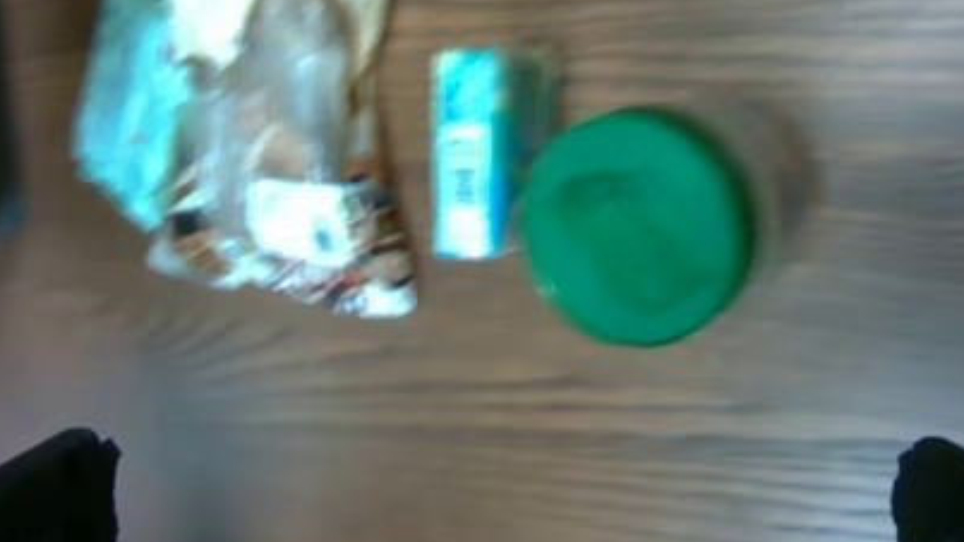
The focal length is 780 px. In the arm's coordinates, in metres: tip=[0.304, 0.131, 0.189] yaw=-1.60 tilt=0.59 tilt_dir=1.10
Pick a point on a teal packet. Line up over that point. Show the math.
Teal packet: at (492, 82)
Going straight down, the gripper lands at: (833, 202)
Offset right in the image ~ -0.105 m
Offset up in the image ~ 0.038 m
Image right, in the arm's axes = (cos(yaw), sin(yaw)) = (cos(-1.60), sin(-1.60)) = (-0.029, -1.000)
Image up, in the arm's axes = (-sin(yaw), cos(yaw)) = (1.000, -0.029)
Move = offset right * image right + offset up * image up = -0.105 * (-0.029, -1.000) + 0.038 * (1.000, -0.029) = (0.041, 0.104) m
New position = tip + move = (0.304, 0.131) + (0.041, 0.104) = (0.345, 0.235) m
Distance to move = sqrt(0.041**2 + 0.104**2) = 0.112 m
Already lined up (within 0.02 m)? 0.112 >= 0.02, so no
